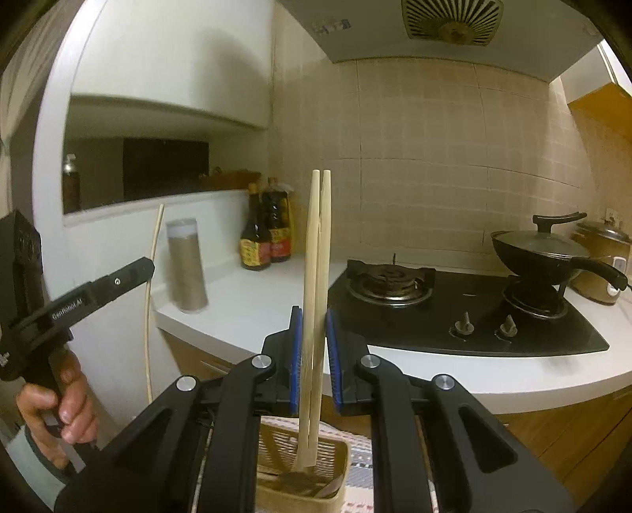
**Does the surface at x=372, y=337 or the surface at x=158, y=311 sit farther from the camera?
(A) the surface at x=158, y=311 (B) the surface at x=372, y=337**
A

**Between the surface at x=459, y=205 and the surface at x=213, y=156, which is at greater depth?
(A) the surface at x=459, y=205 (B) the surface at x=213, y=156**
B

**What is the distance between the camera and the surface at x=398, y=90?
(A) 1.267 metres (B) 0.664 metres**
B

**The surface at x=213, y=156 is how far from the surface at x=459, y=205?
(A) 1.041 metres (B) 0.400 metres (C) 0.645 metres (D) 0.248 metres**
A

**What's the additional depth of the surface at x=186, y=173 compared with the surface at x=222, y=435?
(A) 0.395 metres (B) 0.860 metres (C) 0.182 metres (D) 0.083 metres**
B

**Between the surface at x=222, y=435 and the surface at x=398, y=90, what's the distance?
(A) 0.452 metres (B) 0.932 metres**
B

